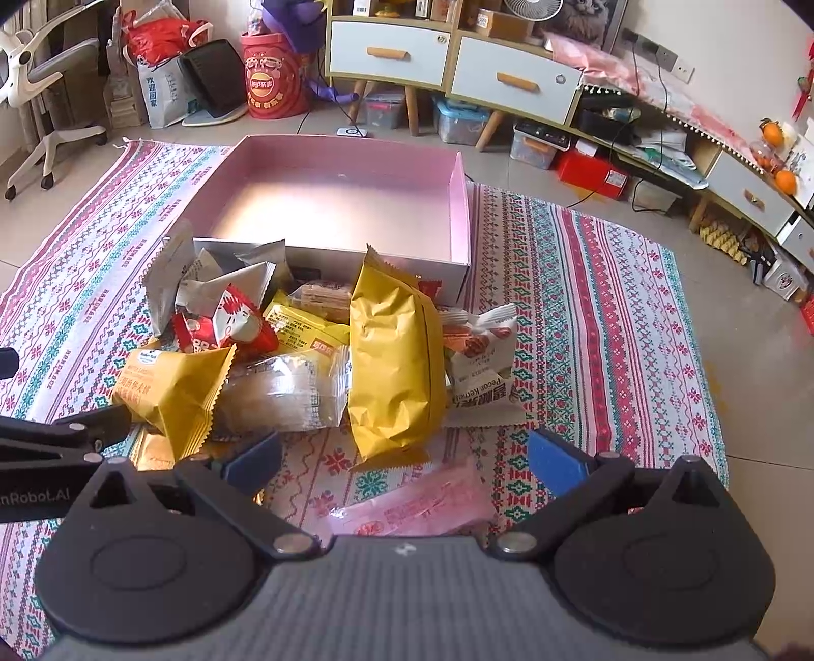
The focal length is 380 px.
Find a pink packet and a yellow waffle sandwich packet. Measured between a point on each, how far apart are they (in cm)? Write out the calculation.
Pink packet: pixel (451, 499), depth: about 19.4 cm
Yellow waffle sandwich packet: pixel (397, 402), depth: about 18.5 cm
Gap in the image plane: about 6.3 cm
Depth gap = 19.4 - 18.5 = 0.9 cm
Straight-line distance = sqrt(gap in the image plane^2 + depth gap^2) = sqrt(6.3^2 + 0.9^2) = 6.4 cm
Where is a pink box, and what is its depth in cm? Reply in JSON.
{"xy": [331, 196], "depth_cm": 37.8}
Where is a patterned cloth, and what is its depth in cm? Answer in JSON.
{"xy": [609, 370], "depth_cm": 29.2}
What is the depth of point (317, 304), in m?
0.246
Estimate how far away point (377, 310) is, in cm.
18.9
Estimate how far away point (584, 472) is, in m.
0.089
